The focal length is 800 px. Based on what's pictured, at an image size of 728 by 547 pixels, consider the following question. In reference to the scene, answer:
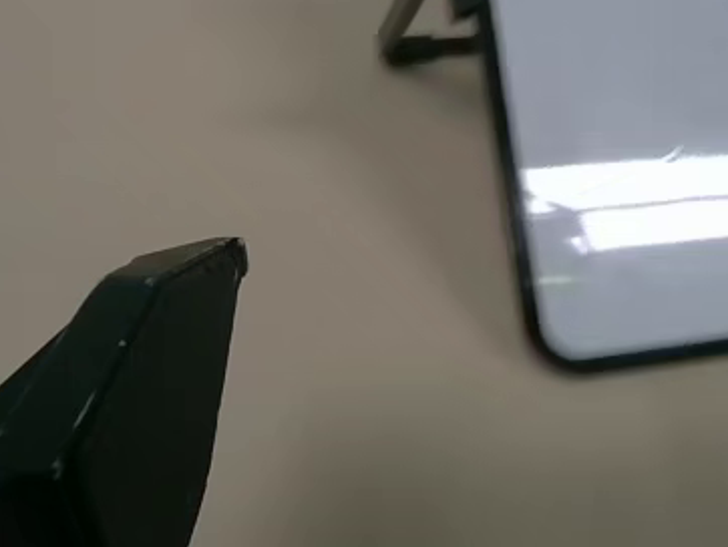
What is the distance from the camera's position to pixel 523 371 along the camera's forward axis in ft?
0.679

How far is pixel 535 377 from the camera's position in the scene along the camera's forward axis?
205 millimetres

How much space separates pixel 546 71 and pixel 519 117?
1.5 cm

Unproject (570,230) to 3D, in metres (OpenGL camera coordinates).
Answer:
(0.052, 0.011, -0.199)

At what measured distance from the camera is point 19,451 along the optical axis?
6.3cm

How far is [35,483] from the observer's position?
62 millimetres

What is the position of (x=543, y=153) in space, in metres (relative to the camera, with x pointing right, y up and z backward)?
(0.047, 0.031, -0.202)

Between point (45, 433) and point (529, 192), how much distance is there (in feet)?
0.511

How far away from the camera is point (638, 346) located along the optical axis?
18.9cm

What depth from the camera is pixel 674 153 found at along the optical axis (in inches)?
7.98

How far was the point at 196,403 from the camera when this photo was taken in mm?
87

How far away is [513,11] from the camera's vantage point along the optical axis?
20.4cm

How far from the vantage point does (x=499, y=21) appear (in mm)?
203

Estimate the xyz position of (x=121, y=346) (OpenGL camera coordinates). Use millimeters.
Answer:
(-21, -6, -71)
